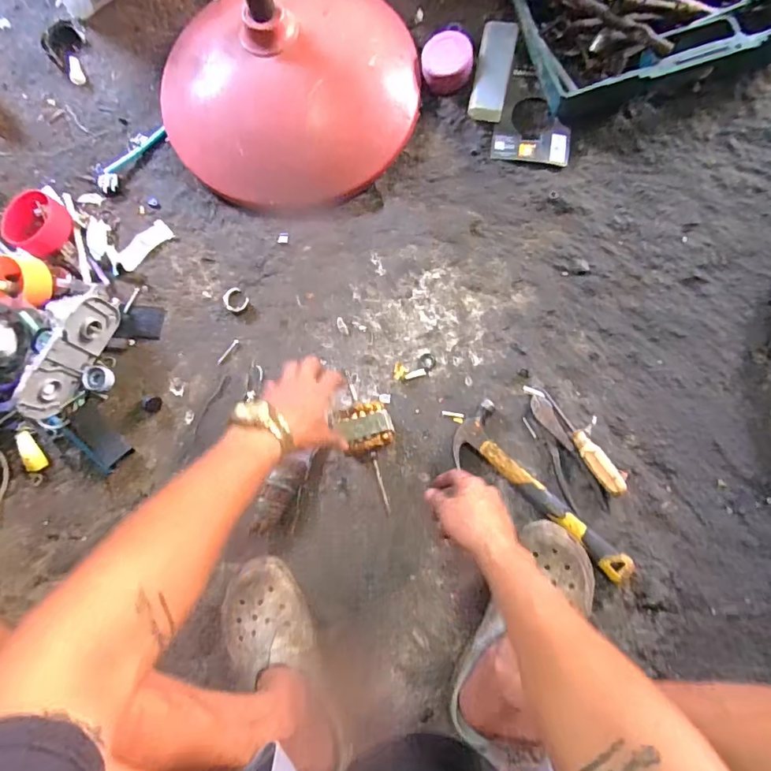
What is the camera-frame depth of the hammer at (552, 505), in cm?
67.6
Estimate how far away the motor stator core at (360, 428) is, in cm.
66.7
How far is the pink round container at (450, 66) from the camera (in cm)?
78.2
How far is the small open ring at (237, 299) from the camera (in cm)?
76.1
